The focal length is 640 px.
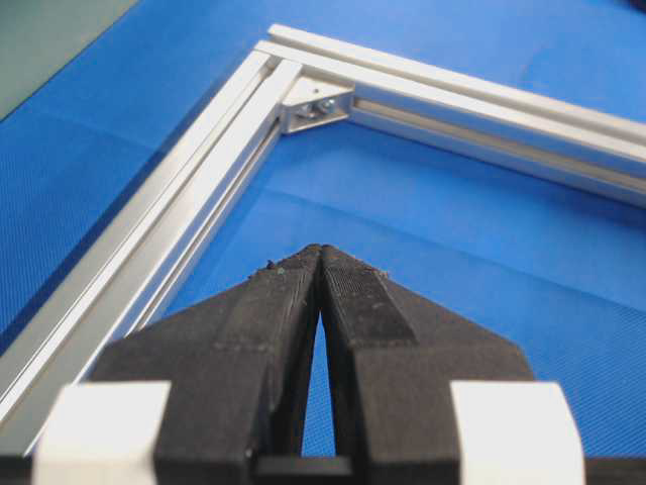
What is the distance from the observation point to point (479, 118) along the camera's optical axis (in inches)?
12.45

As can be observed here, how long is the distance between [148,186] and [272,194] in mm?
62

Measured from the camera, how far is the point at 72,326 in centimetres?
21.9

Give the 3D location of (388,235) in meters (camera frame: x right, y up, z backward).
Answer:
(0.035, 0.001, -0.293)

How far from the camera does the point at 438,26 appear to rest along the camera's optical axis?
418 mm

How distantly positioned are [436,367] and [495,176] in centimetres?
26.9

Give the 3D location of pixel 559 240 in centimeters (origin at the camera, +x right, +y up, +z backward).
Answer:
(11.6, -0.1, -29.9)

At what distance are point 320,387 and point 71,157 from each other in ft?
0.564

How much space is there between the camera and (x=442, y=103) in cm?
31.7

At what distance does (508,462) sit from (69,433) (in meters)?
0.043

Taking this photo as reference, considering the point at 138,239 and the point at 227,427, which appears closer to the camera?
the point at 227,427

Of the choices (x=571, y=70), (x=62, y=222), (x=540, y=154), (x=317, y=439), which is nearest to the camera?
(x=317, y=439)

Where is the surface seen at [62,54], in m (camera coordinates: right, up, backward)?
(-0.144, 0.107, -0.370)

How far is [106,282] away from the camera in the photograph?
0.232 m

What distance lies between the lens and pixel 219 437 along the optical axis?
6.3 centimetres

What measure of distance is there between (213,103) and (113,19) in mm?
135

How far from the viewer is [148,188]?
26.6 cm

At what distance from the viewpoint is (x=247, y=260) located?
278mm

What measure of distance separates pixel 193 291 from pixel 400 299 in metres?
0.176

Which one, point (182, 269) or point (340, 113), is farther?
point (340, 113)

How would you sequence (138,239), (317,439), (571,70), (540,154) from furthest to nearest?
1. (571,70)
2. (540,154)
3. (138,239)
4. (317,439)

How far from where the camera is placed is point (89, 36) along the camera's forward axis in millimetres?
384

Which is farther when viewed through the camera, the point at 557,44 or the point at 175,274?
the point at 557,44
